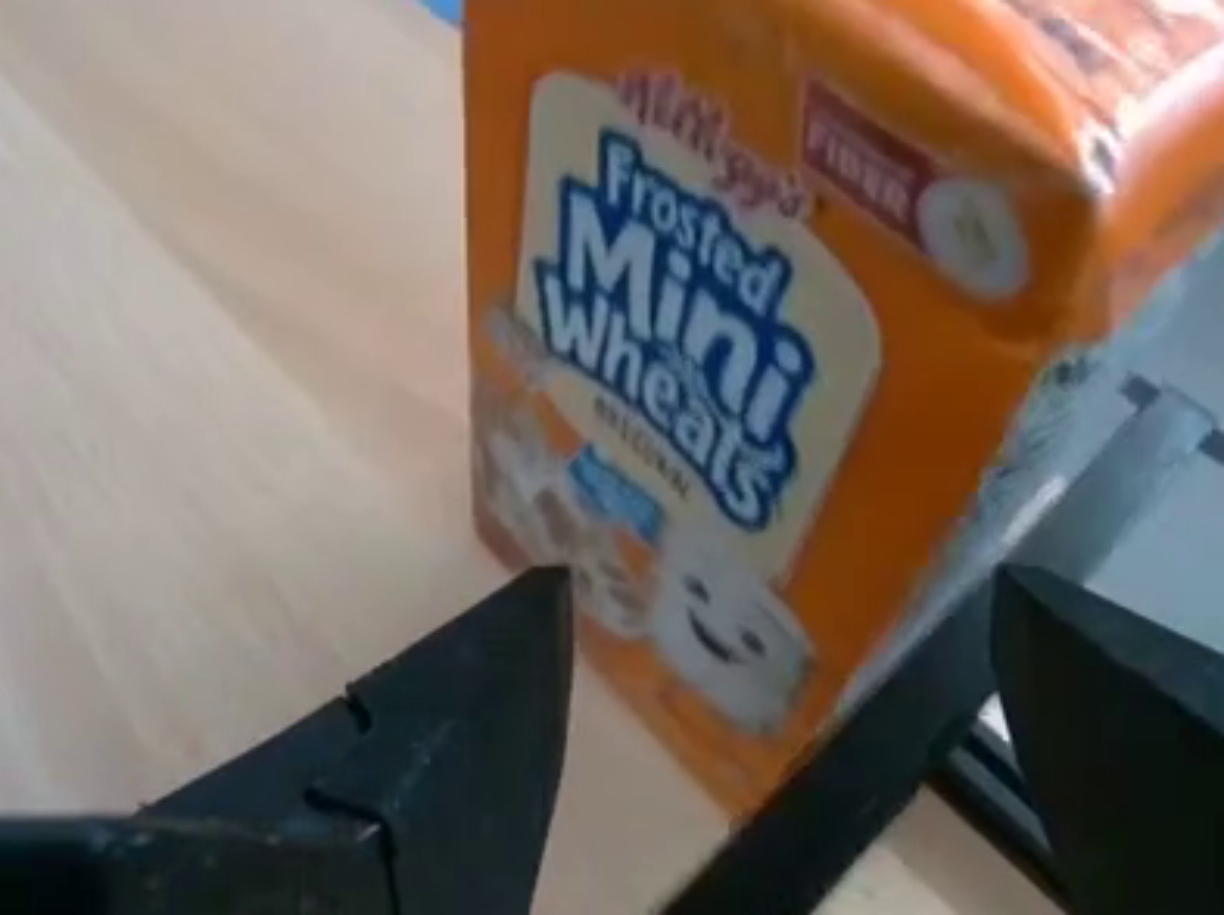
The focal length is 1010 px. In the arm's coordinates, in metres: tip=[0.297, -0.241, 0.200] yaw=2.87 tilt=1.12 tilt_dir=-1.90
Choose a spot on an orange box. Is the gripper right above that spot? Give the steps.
Orange box: at (851, 309)
Going straight down, the gripper lands at: (708, 837)
Error right in the picture ≈ 0.000 m
Error up in the picture ≈ 0.012 m
Picture right, in the arm's axes = (cos(yaw), sin(yaw)) = (cos(2.87), sin(2.87)) = (-0.963, 0.268)
Picture up, in the arm's axes = (-sin(yaw), cos(yaw)) = (-0.268, -0.963)
Move = error right * picture right + error up * picture up = 0.000 * (-0.963, 0.268) + 0.012 * (-0.268, -0.963) = (-0.003, -0.012) m
Goal = tip + move = (0.297, -0.241) + (-0.003, -0.012) = (0.294, -0.253) m
Length of the move = sqrt((-0.003)^2 + (-0.012)^2) = 0.012 m
Lined up (within 0.02 m)? 0.012 < 0.02, so yes
